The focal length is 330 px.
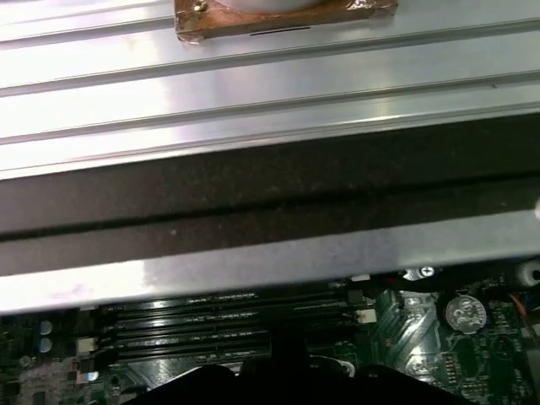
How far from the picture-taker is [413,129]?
0.044 meters

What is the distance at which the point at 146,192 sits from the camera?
44mm

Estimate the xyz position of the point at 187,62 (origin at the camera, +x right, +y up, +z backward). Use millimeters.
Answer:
(-60, 104, -240)

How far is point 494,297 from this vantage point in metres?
0.179

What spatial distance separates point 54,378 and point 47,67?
21.1 centimetres

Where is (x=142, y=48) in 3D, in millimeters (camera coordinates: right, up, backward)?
(-94, 116, -242)

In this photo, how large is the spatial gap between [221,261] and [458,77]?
0.253m

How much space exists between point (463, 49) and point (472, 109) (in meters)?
0.043

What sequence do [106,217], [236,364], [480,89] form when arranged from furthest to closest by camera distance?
1. [480,89]
2. [236,364]
3. [106,217]

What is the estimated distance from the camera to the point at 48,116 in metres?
0.237

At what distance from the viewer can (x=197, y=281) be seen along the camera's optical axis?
4.4 centimetres

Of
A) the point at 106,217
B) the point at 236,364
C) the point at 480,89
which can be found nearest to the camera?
the point at 106,217

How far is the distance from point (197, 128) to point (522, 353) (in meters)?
0.236

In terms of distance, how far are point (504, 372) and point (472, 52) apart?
205 millimetres

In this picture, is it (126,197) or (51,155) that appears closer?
(126,197)

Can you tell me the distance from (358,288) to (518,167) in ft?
0.438

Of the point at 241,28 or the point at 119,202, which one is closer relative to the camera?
the point at 119,202

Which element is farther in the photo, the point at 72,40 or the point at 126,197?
the point at 72,40

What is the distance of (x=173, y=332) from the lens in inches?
7.24

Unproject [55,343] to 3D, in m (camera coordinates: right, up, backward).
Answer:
(-0.120, -0.077, -0.185)

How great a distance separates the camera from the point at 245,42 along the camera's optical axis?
23.9cm

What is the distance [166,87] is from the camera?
0.780 ft

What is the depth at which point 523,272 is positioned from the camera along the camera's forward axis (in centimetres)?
19.1
